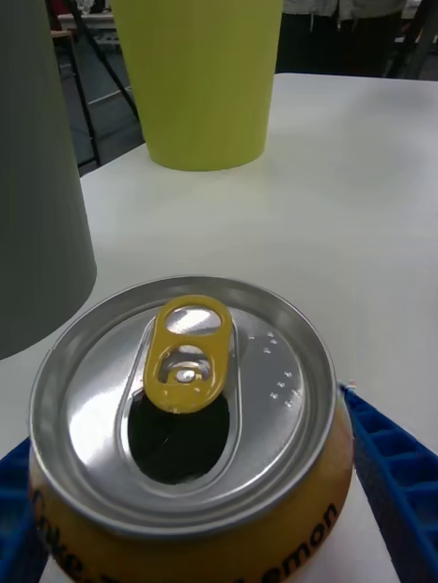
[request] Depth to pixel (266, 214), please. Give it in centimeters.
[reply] approx. 36.9 centimetres
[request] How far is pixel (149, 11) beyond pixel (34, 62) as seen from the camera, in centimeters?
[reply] approx. 15.9 centimetres
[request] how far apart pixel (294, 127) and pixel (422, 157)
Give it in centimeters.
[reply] approx. 19.7 centimetres
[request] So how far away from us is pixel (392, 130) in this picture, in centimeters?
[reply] approx. 54.4 centimetres
